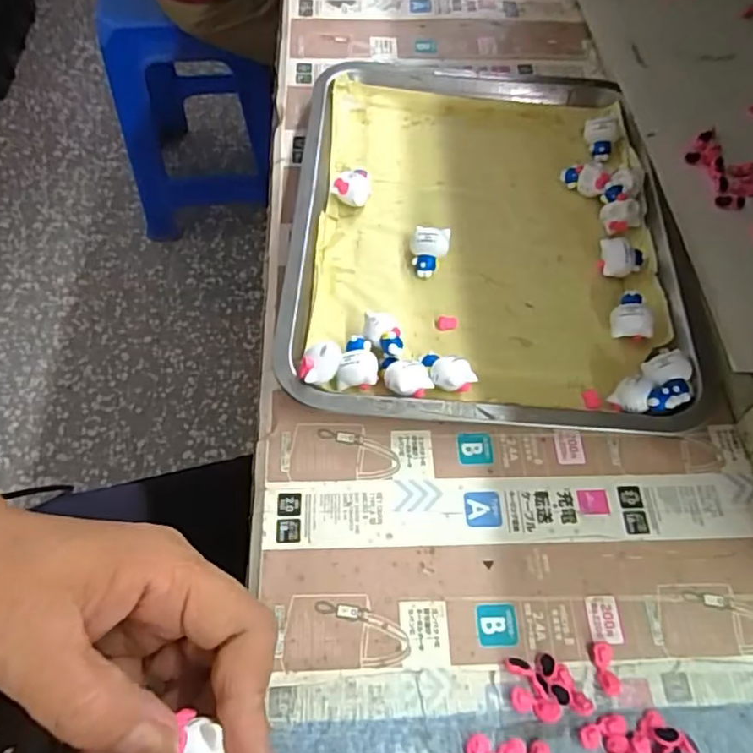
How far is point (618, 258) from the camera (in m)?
0.409
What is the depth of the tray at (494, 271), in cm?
43.1
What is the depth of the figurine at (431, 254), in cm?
41.9
